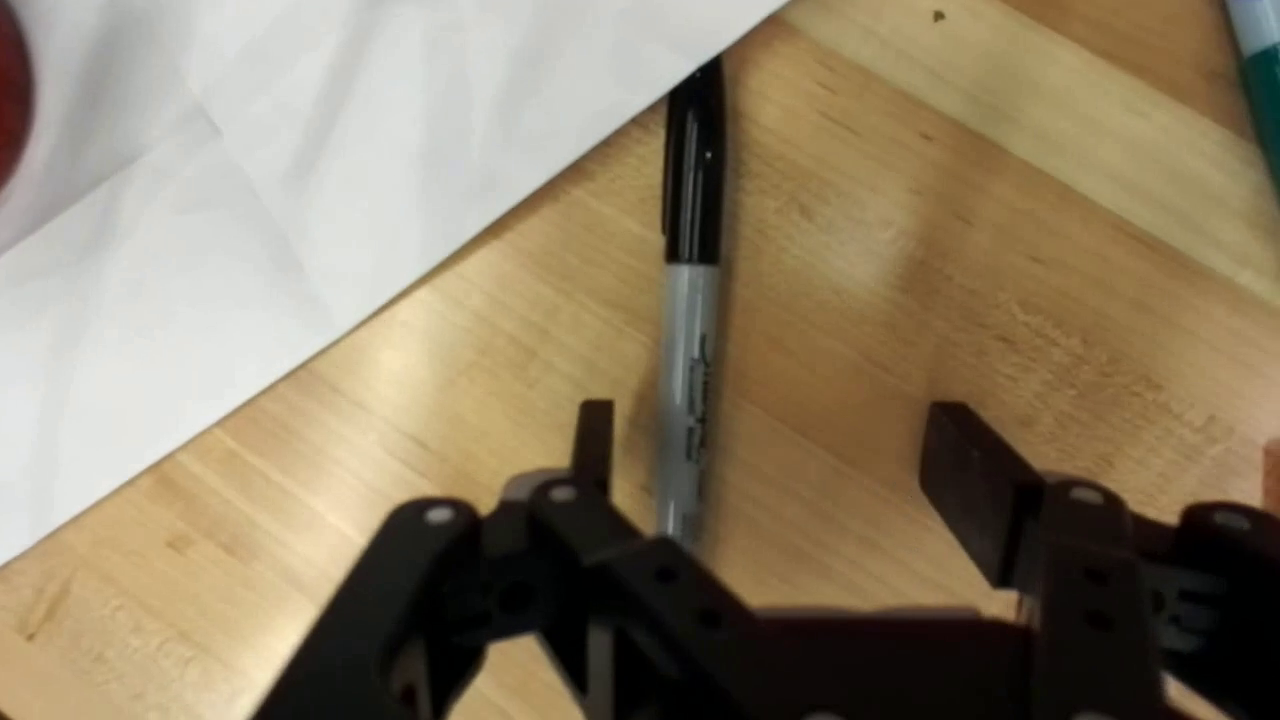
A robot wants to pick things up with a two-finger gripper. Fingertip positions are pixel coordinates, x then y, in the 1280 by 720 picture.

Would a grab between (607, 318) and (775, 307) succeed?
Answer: Yes

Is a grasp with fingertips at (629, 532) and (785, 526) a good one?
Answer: No

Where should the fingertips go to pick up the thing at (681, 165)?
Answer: [[619, 300], [764, 304]]

